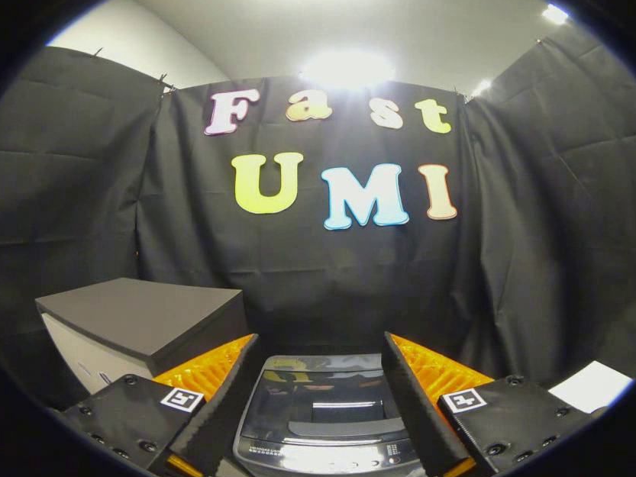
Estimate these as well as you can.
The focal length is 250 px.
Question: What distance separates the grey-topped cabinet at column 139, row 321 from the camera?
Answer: 28.1 centimeters

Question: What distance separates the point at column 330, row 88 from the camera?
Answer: 111.8 centimeters

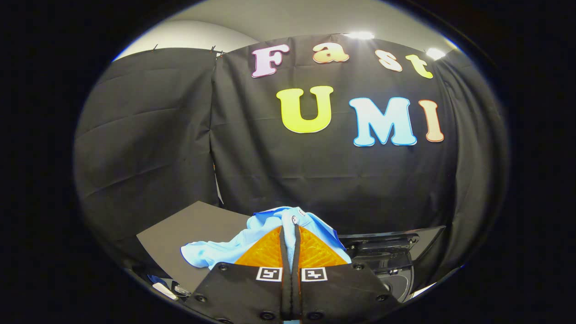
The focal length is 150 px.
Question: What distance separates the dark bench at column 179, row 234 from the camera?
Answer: 27.3 centimeters

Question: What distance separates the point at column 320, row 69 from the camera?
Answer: 73.5 centimeters

